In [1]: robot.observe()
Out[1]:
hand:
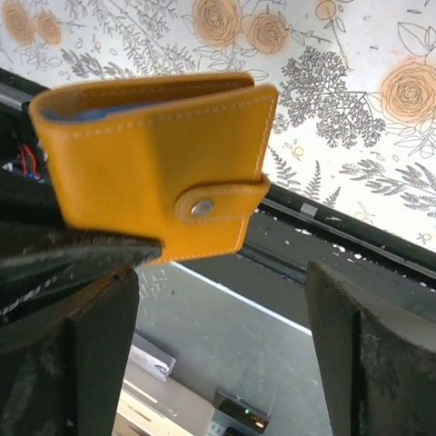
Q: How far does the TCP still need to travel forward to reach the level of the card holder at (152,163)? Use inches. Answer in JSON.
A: {"value_in": 0.8}
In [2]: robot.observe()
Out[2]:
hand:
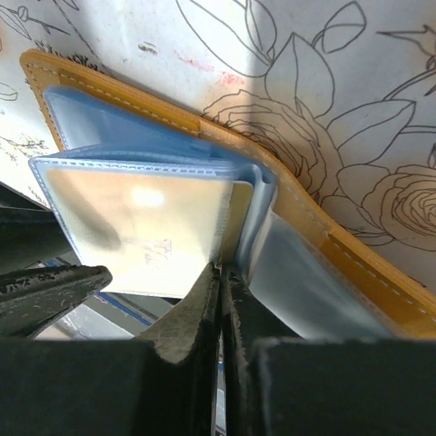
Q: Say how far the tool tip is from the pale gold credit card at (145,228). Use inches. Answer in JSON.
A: {"value_in": 1.5}
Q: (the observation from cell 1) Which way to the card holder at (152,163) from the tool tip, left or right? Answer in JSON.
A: {"value": "left"}
